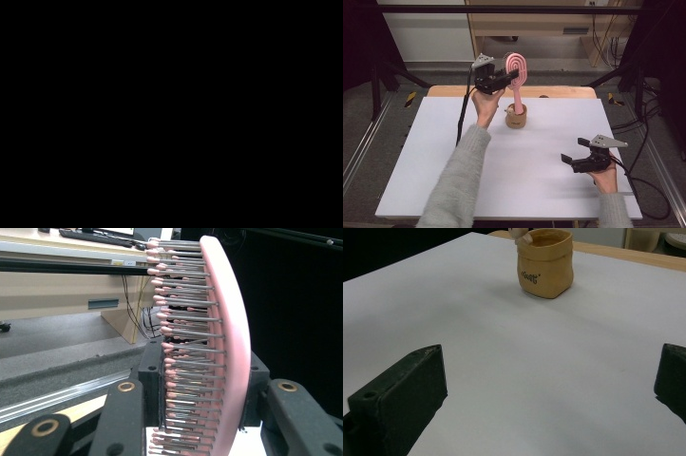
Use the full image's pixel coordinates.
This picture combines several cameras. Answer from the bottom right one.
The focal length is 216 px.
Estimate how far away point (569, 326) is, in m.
0.260
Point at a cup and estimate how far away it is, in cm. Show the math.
Position in the image: (546, 263)
Edge pixels: (517, 261), (571, 261)
Span in pixels = 571 - 517 = 54 px
True span ~ 7.5 cm
Distance from the camera = focal length * true span / span in pixels = 216 * 7.5 / 54 = 30.0 cm
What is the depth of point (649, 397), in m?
0.176
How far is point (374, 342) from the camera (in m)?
0.295
